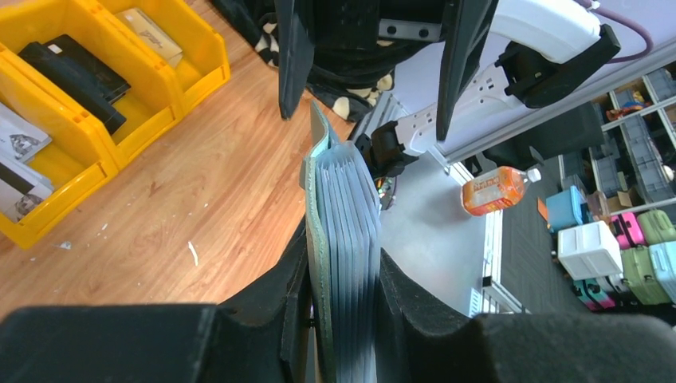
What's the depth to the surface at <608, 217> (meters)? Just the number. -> 3.698
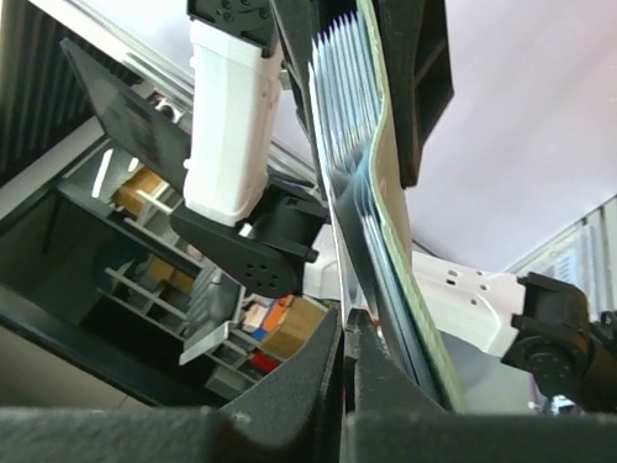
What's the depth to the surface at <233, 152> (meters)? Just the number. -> 0.416
